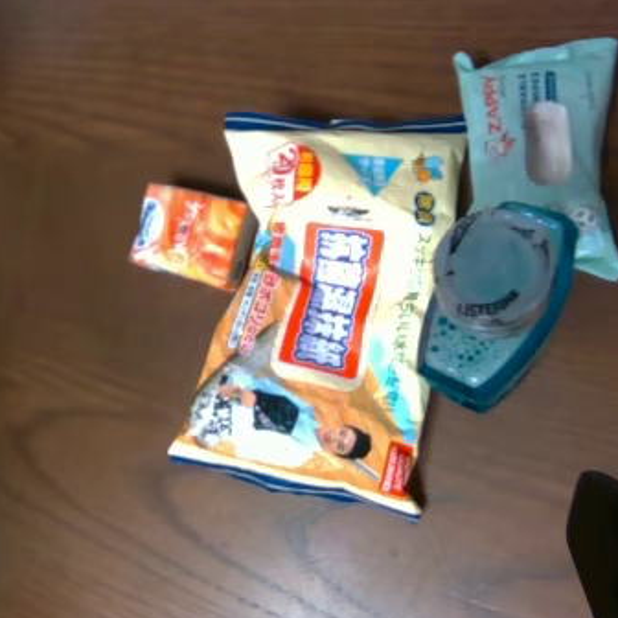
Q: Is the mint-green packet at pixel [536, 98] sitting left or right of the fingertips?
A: right
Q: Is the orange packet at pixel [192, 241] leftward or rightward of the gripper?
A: left
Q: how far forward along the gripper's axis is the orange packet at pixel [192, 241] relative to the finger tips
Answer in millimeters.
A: 277 millimeters
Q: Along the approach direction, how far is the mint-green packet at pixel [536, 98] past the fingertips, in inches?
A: 9.5 inches
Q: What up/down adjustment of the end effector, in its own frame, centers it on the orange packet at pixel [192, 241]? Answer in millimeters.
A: down by 34 millimeters
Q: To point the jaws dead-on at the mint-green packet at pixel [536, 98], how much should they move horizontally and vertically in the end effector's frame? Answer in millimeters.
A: right by 140 millimeters / up by 51 millimeters
